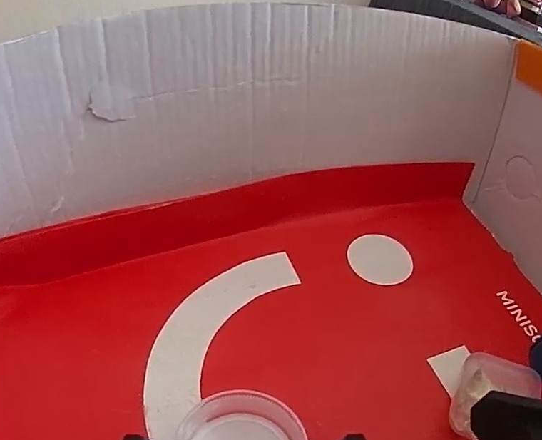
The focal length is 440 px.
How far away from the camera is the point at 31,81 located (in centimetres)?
13.7

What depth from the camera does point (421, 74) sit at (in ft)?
0.642

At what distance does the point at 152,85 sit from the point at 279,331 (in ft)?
0.355

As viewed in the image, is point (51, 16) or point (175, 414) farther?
point (51, 16)

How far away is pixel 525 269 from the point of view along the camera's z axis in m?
0.208

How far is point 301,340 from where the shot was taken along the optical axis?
163 millimetres

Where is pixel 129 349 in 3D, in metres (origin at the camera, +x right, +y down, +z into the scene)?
(-0.054, 0.047, 0.153)

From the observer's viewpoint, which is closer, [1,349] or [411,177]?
[1,349]

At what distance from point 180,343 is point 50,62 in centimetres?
11.7

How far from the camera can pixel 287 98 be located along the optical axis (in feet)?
0.602

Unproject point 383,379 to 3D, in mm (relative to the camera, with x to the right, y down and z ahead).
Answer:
(43, 58, 151)

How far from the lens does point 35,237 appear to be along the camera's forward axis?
0.165 metres

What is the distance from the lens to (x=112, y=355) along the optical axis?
0.151 m

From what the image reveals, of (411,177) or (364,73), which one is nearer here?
(364,73)

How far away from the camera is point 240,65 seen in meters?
0.169

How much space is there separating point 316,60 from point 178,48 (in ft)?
0.188

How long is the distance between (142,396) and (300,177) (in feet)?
0.396
